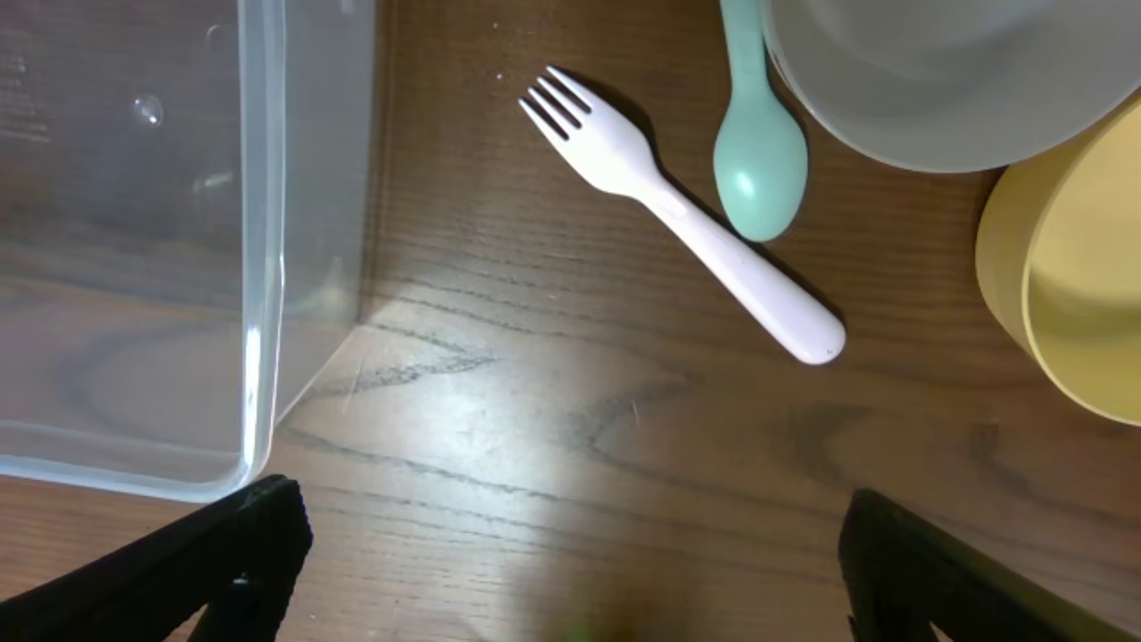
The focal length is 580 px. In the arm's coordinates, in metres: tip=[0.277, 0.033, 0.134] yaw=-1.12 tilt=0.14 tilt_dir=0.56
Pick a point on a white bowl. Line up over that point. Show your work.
White bowl: at (956, 91)
Going straight down, the gripper lands at: (573, 301)
Offset right in the image ~ 0.133 m
Offset up in the image ~ 0.080 m
Image right, in the arm's axes = (cos(yaw), sin(yaw)) = (cos(-1.12), sin(-1.12)) = (0.436, -0.900)
Image up, in the arm's axes = (-sin(yaw), cos(yaw)) = (0.900, 0.436)
Move = offset right * image right + offset up * image up = 0.133 * (0.436, -0.900) + 0.080 * (0.900, 0.436) = (0.130, -0.085) m
Target = tip + move = (0.277, 0.033) + (0.130, -0.085) = (0.407, -0.052) m
Length of the move = sqrt(0.130**2 + (-0.085)**2) = 0.155 m
Lined up to begin with (within 0.02 m)? 0.155 >= 0.02, so no
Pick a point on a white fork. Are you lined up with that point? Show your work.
White fork: at (603, 148)
Going straight down, the gripper lands at: (573, 301)
Offset right in the image ~ 0.011 m
Offset up in the image ~ 0.060 m
Image right, in the arm's axes = (cos(yaw), sin(yaw)) = (cos(-1.12), sin(-1.12)) = (0.436, -0.900)
Image up, in the arm's axes = (-sin(yaw), cos(yaw)) = (0.900, 0.436)
Move = offset right * image right + offset up * image up = 0.011 * (0.436, -0.900) + 0.060 * (0.900, 0.436) = (0.059, 0.016) m
Target = tip + move = (0.277, 0.033) + (0.059, 0.016) = (0.336, 0.049) m
Length of the move = sqrt(0.059**2 + 0.016**2) = 0.061 m
Lined up (within 0.02 m)? 0.061 >= 0.02, so no
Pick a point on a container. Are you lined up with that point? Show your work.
Container: at (188, 106)
Going straight down, the gripper lands at: (573, 301)
Offset right in the image ~ -0.147 m
Offset up in the image ~ 0.077 m
Image right, in the arm's axes = (cos(yaw), sin(yaw)) = (cos(-1.12), sin(-1.12)) = (0.436, -0.900)
Image up, in the arm's axes = (-sin(yaw), cos(yaw)) = (0.900, 0.436)
Move = offset right * image right + offset up * image up = -0.147 * (0.436, -0.900) + 0.077 * (0.900, 0.436) = (0.005, 0.166) m
Target = tip + move = (0.277, 0.033) + (0.005, 0.166) = (0.282, 0.199) m
Length of the move = sqrt(0.005**2 + 0.166**2) = 0.166 m
Lined up (within 0.02 m)? 0.166 >= 0.02, so no
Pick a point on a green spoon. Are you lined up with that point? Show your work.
Green spoon: at (762, 150)
Going straight down, the gripper lands at: (573, 301)
Offset right in the image ~ 0.068 m
Offset up in the image ~ 0.059 m
Image right, in the arm's axes = (cos(yaw), sin(yaw)) = (cos(-1.12), sin(-1.12)) = (0.436, -0.900)
Image up, in the arm's axes = (-sin(yaw), cos(yaw)) = (0.900, 0.436)
Move = offset right * image right + offset up * image up = 0.068 * (0.436, -0.900) + 0.059 * (0.900, 0.436) = (0.083, -0.035) m
Target = tip + move = (0.277, 0.033) + (0.083, -0.035) = (0.360, -0.002) m
Length of the move = sqrt(0.083**2 + (-0.035)**2) = 0.090 m
Lined up (within 0.02 m)? 0.090 >= 0.02, so no
